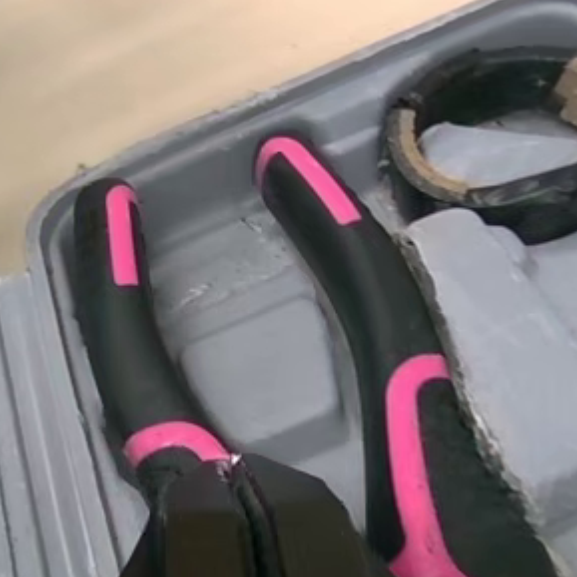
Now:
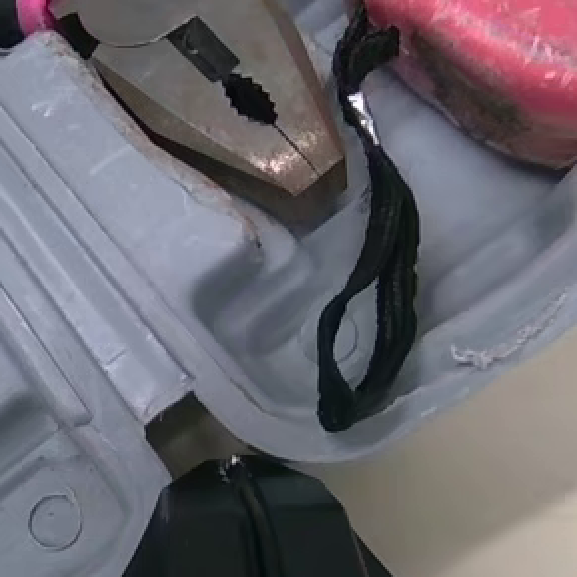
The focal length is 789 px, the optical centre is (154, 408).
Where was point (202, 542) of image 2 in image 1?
on the gripper
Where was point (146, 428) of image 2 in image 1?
out of view
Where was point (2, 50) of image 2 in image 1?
out of view
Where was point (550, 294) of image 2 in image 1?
out of view
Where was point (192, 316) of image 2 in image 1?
out of view
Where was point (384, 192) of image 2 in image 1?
out of view
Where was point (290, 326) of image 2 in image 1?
out of view
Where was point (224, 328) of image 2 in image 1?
out of view
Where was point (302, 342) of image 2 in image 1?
out of view
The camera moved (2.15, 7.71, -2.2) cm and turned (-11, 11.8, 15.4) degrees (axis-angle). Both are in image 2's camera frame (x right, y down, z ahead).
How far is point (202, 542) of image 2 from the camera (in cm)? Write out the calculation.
Same point in image 1: it moves with the camera, so can't triangulate
Depth: about 7.8 cm
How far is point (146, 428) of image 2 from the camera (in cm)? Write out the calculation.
Same point in image 1: out of view, so can't triangulate
Depth: about 9.9 cm
